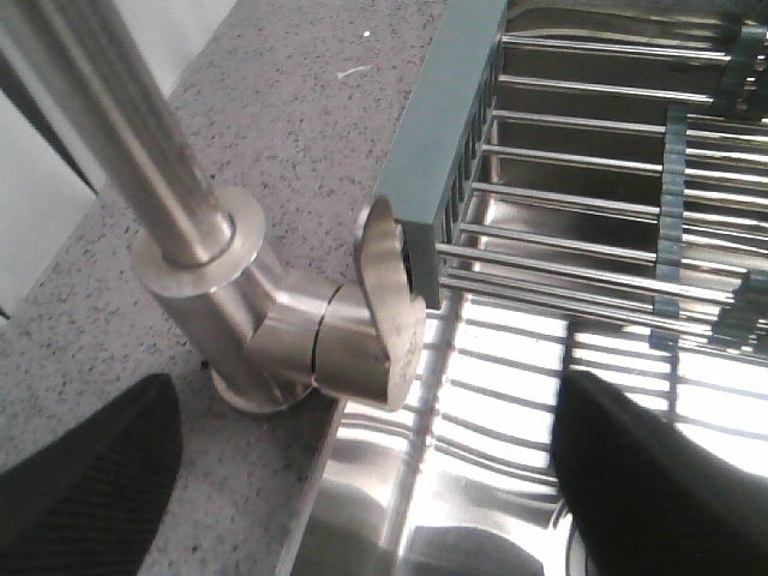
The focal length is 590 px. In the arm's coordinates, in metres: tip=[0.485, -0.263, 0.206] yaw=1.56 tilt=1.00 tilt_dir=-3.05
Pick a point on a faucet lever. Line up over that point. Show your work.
Faucet lever: at (384, 307)
Spot straight below the gripper: (416, 537)
Gap right in the image ~ -0.001 m
Gap up in the image ~ 0.046 m
Image right, in the arm's axes = (cos(yaw), sin(yaw)) = (cos(1.56), sin(1.56)) = (0.011, 1.000)
Image up, in the arm's axes = (-sin(yaw), cos(yaw)) = (-1.000, 0.011)
Move = gap right * image right + gap up * image up = -0.001 * (0.011, 1.000) + 0.046 * (-1.000, 0.011) = (-0.046, 0.000) m
Target = tip + move = (0.485, -0.263) + (-0.046, 0.000) = (0.439, -0.263) m
Distance to move = sqrt((-0.046)**2 + 0.000**2) = 0.046 m
Lined up to begin with (within 0.02 m)? 0.046 >= 0.02, so no
